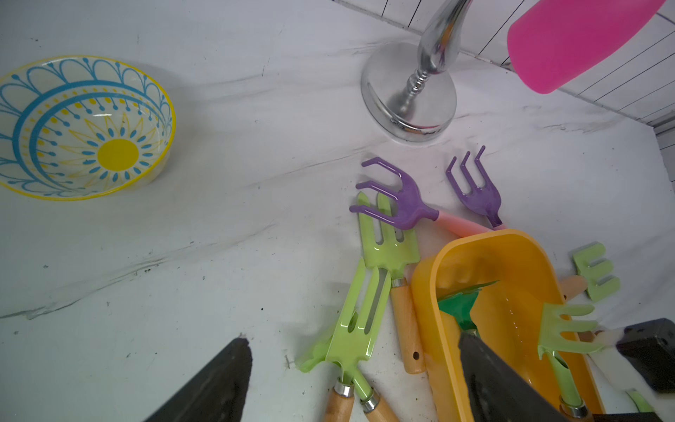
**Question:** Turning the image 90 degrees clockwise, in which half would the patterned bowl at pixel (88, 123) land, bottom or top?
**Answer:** top

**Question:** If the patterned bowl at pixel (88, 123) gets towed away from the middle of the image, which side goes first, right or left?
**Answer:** left

